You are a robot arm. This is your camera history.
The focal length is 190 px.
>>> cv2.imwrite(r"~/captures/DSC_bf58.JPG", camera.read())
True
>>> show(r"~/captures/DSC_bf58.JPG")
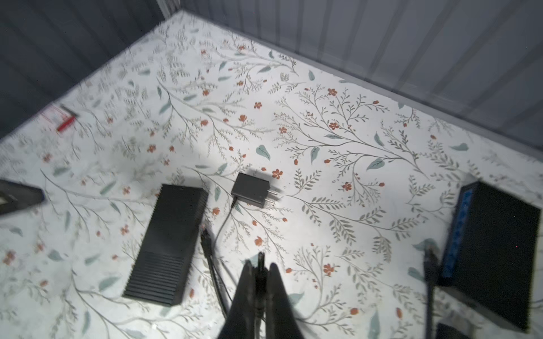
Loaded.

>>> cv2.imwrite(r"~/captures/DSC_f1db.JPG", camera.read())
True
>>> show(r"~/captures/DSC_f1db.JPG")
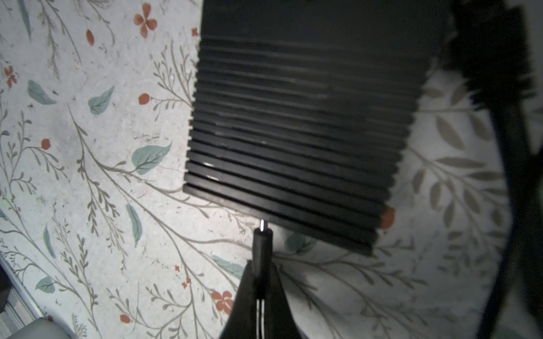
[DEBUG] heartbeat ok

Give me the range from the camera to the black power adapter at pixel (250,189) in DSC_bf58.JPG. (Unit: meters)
The range from the camera to the black power adapter at pixel (250,189) in DSC_bf58.JPG is 0.275m.
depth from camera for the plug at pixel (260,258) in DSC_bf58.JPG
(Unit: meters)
The plug at pixel (260,258) in DSC_bf58.JPG is at a depth of 0.093m.
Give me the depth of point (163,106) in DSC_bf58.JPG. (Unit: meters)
Point (163,106) in DSC_bf58.JPG appears at a camera distance of 0.394m.
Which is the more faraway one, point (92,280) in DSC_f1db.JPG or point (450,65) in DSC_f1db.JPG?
Of point (92,280) in DSC_f1db.JPG and point (450,65) in DSC_f1db.JPG, the one farther from the camera is point (92,280) in DSC_f1db.JPG.
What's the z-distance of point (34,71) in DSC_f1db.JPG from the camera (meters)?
Along the camera's viewing axis, point (34,71) in DSC_f1db.JPG is 0.130m out.
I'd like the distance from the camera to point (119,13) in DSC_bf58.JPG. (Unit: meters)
The camera is separated from point (119,13) in DSC_bf58.JPG by 0.510m.
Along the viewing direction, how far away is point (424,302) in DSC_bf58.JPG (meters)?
Relative to the camera, point (424,302) in DSC_bf58.JPG sits at a depth of 0.223m.
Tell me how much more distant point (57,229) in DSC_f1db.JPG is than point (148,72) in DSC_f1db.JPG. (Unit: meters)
Seen from the camera, point (57,229) in DSC_f1db.JPG lies further off than point (148,72) in DSC_f1db.JPG by about 0.050m.
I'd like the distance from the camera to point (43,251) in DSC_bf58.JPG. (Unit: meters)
The camera sees point (43,251) in DSC_bf58.JPG at a depth of 0.289m.
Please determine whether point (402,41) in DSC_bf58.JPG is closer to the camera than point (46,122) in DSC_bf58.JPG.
Yes
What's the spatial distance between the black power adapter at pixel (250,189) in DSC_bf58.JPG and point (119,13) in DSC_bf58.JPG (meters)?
The distance separating the black power adapter at pixel (250,189) in DSC_bf58.JPG and point (119,13) in DSC_bf58.JPG is roughly 0.599m.
